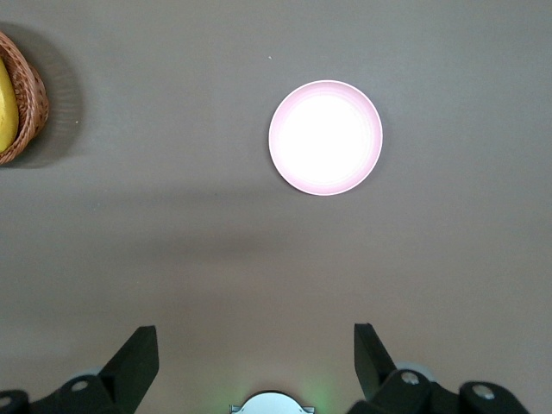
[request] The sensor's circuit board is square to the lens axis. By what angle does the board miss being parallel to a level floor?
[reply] roughly 12 deg
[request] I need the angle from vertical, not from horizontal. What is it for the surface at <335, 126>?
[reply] roughly 90 deg
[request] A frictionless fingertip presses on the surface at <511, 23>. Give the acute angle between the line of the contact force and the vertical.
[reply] roughly 0 deg
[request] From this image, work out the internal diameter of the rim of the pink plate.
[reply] roughly 178 millimetres
